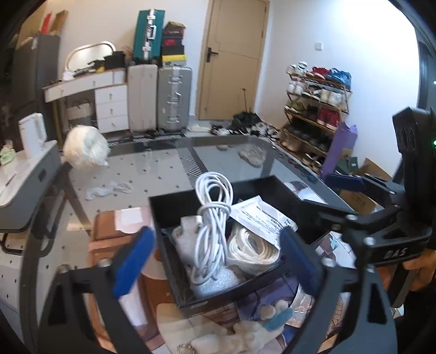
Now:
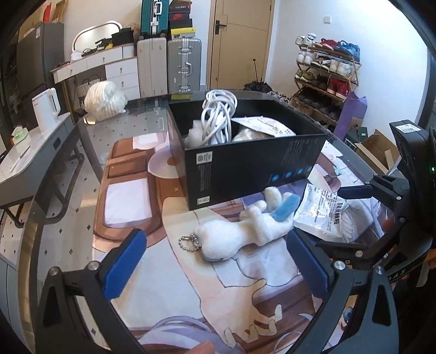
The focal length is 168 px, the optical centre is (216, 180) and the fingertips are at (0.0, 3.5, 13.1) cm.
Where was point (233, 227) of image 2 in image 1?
[228, 344]
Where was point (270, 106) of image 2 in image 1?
[268, 185]
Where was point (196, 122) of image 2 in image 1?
[185, 221]
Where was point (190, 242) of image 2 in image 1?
[188, 350]
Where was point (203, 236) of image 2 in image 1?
[201, 352]
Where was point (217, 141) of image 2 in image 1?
[212, 281]
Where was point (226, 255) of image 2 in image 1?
out of view
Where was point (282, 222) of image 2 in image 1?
[274, 331]
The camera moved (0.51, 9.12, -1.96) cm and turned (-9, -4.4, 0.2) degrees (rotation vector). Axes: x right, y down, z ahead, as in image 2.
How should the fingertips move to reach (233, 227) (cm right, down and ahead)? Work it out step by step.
In image 1: (228, 344)
Lens distortion: too large to triangulate
Depth by eye ~ 13.4 cm
Right of the camera = (x - centre x) * depth / focal length = (233 - 216) * 13.4 / 168 = 1.4 cm
Down from the camera = (y - centre y) * depth / focal length = (227 - 180) * 13.4 / 168 = 3.7 cm
From the fingertips = (right, down, depth) - fingertips = (1.4, 3.7, 13.4) - (0.0, 3.5, 13.1) = (1.4, 0.2, 0.3) cm
Between the fingers? yes
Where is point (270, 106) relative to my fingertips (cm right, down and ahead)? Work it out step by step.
In image 1: (268, 185)
Lens distortion: too large to triangulate
Depth by eye ~ 24.9 cm
Right of the camera ~ 9.0 cm
Down from the camera ~ -12.3 cm
From the fingertips = (right, down, depth) - fingertips = (9.0, -12.3, 24.9) - (0.0, 3.5, 13.1) = (9.0, -15.8, 11.8) cm
Between the fingers? no
